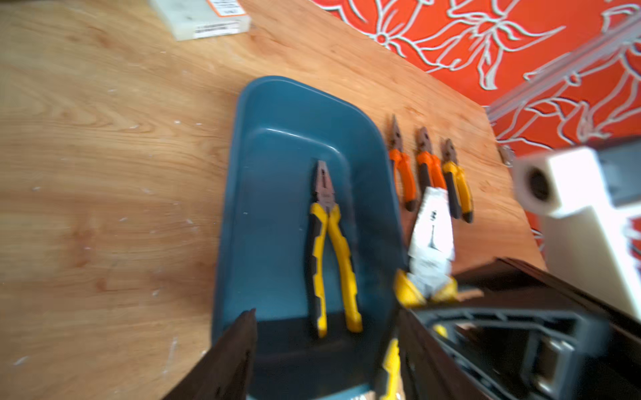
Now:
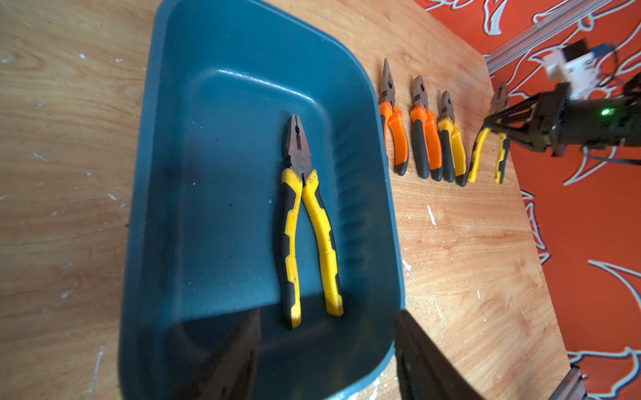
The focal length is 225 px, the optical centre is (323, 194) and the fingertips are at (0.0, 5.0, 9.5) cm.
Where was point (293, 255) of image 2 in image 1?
[320, 274]
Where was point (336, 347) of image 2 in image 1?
[357, 357]
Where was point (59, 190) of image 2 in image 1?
[157, 215]
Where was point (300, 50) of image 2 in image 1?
[327, 114]
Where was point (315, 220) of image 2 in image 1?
[337, 245]
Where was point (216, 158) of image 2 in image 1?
[262, 193]
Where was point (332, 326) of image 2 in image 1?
[354, 341]
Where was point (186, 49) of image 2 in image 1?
[248, 116]
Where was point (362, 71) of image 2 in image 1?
[374, 128]
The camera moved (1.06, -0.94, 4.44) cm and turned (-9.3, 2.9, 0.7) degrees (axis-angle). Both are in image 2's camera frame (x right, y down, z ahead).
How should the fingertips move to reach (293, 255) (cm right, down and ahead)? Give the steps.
In image 1: (320, 274)
Lens distortion: small, but non-square pixels can throw off triangulation
Depth: about 17.9 cm
Right of the camera: about -2.4 cm
Down from the camera: about 4.6 cm
From the fingertips = (right, down, depth) - fingertips = (-2.4, 4.6, 17.9) - (0.0, 5.0, 9.5) = (-2.4, -0.4, 8.4) cm
Is that point where the fingertips would close? no
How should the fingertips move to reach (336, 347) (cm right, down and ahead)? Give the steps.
In image 1: (357, 357)
Lens distortion: small
With the camera's turn undone = (357, 357) rotated by (9.3, -2.9, -0.7) degrees = (344, 306)
Shift in y = 306 - 347 = -41 px
Pixels from centre = 306 - 194 = 112 px
Depth = (focal length * move down - pixels from centre * move ahead) / shift = (225 * (-0.94) - 112 * 4.44) / (-41) = (-211.5 - 497.28) / (-41) = -708.78 / (-41) = 17.3 cm
Right of the camera: about 1.0 cm
Down from the camera: about 11.1 cm
From the fingertips = (right, down, depth) - fingertips = (1.0, 11.1, 17.3) - (0.0, 5.0, 9.5) = (1.0, 6.1, 7.8) cm
Is that point where the fingertips would close? no
